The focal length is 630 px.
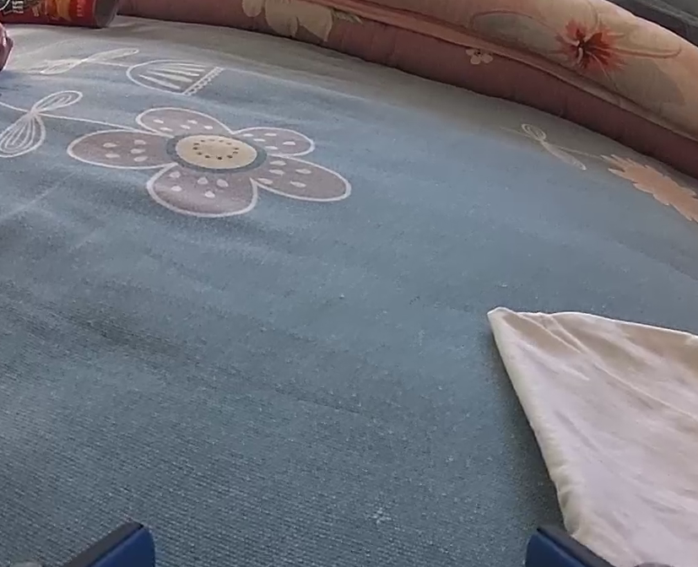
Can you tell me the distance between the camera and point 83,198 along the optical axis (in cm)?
31.2

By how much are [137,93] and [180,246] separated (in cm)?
25.2

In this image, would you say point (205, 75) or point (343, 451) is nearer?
point (343, 451)

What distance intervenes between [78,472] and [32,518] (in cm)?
2.1

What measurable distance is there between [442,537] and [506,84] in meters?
0.705

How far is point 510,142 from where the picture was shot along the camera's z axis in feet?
1.911

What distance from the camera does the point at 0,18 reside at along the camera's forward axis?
27.55 inches

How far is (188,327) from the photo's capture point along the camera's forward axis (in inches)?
9.35

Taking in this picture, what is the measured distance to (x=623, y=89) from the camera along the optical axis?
71.8cm

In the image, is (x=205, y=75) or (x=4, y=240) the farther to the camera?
(x=205, y=75)

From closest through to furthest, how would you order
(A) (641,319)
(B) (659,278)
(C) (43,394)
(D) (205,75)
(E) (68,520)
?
(E) (68,520), (C) (43,394), (A) (641,319), (B) (659,278), (D) (205,75)

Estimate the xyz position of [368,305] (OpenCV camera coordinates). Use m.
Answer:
(0.009, 0.010, 0.280)

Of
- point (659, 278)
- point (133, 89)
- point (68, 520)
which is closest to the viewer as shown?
point (68, 520)

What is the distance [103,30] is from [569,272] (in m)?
0.633

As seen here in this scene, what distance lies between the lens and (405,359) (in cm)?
24.8

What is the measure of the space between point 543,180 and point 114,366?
0.396m

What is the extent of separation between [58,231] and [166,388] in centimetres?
12.2

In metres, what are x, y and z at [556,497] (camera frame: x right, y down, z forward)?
(0.072, 0.072, 0.199)

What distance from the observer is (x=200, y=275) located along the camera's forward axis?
27.2 cm

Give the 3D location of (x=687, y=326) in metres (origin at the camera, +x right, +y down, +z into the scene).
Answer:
(0.205, 0.020, 0.343)

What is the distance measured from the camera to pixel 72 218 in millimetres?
293

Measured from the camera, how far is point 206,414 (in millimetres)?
200

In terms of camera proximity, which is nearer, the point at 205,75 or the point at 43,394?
the point at 43,394
